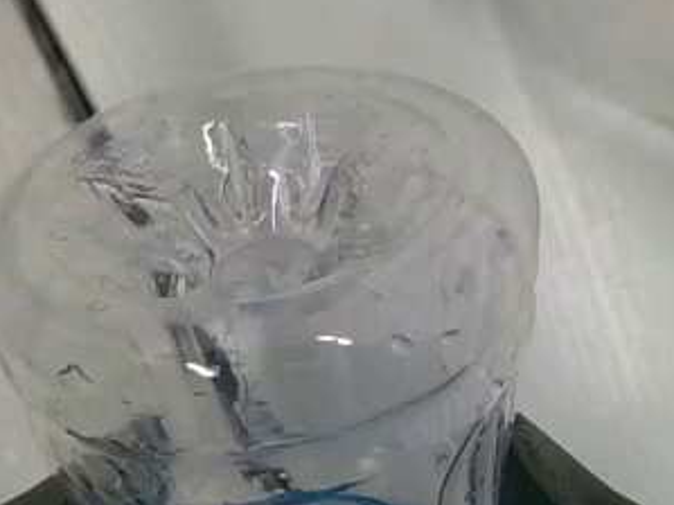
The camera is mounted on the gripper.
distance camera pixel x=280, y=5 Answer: 24cm
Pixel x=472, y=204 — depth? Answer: 25cm
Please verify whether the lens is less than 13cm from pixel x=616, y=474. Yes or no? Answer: no
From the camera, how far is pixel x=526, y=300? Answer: 26cm
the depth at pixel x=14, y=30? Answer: 24cm
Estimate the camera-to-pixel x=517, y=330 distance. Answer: 26cm
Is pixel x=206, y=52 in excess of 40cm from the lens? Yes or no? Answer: no
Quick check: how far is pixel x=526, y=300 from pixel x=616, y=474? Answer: 7cm
